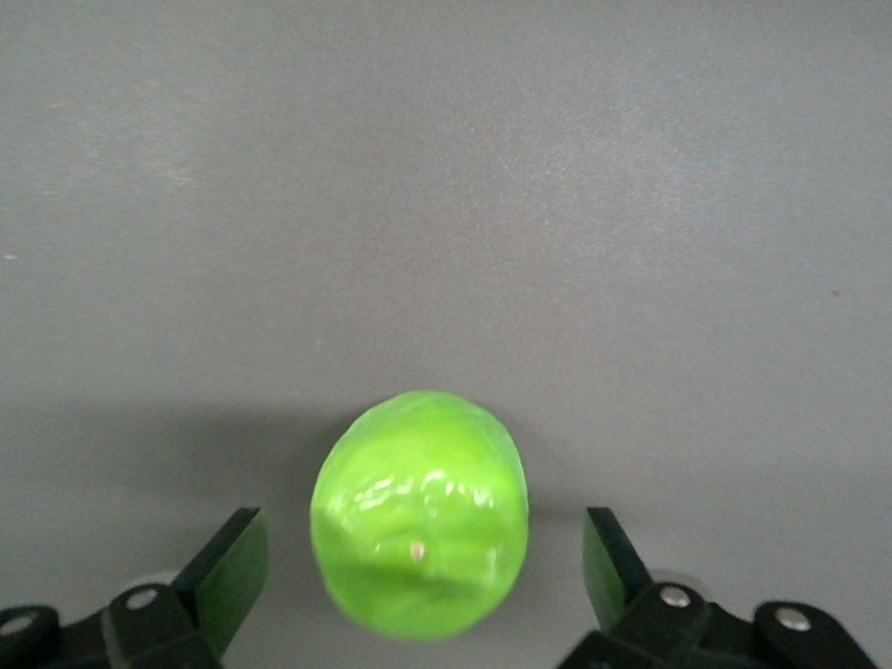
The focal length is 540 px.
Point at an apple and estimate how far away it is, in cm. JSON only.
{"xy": [421, 513], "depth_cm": 14.7}
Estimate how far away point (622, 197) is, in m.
0.22
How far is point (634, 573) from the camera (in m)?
0.12
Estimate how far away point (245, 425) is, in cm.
21.8
